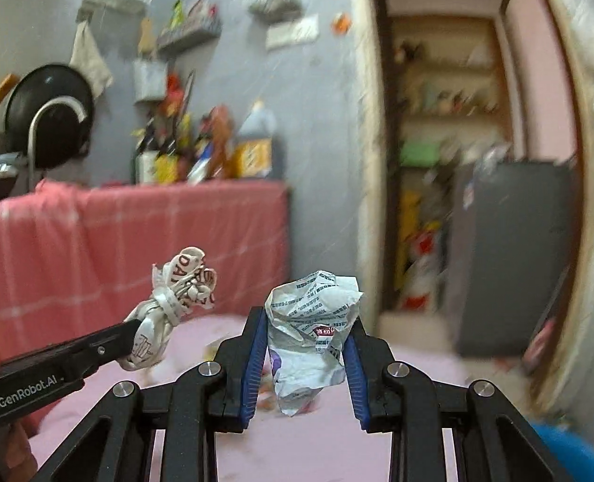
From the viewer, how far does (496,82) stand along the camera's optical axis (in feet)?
4.68

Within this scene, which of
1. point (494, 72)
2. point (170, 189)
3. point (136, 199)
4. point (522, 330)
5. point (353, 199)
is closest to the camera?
point (136, 199)

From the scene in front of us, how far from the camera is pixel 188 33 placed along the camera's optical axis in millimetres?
786

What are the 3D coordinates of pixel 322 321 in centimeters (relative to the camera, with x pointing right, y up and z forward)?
(1.0, -3.1, 10.7)

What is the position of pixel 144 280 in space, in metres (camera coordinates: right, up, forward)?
(-0.240, -0.063, 0.409)

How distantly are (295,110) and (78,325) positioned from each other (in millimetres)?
761

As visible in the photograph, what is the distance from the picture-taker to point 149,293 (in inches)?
16.65

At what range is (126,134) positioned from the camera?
825 mm

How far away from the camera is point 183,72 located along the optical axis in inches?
37.20

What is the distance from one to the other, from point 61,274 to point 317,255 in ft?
2.22

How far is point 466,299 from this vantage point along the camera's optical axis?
3.335 feet

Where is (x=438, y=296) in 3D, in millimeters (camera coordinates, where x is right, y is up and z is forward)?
(836, -326, 1548)

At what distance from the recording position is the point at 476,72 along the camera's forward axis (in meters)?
1.52

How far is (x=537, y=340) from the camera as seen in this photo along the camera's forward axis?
0.83 metres

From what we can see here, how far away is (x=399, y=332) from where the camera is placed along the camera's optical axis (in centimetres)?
137.3

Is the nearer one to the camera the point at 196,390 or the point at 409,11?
the point at 196,390

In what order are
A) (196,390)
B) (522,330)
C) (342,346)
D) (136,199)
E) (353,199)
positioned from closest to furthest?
(196,390), (342,346), (136,199), (353,199), (522,330)

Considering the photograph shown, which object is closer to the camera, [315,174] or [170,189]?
[170,189]

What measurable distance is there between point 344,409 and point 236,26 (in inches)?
44.48

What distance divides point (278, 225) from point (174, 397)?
70.0 cm

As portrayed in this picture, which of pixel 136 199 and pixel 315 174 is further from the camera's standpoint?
pixel 315 174

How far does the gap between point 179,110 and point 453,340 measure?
1.49 meters

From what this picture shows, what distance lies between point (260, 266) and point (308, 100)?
49.0cm
